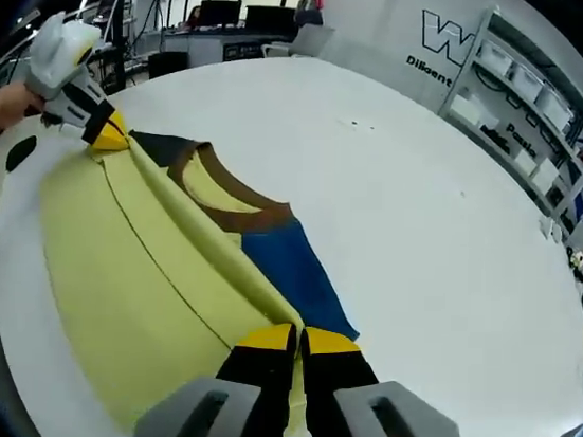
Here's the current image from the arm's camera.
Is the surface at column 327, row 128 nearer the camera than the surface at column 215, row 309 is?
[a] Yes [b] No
b
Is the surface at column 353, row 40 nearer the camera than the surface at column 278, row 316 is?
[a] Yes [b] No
b
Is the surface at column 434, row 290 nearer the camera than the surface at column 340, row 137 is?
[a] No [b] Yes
b
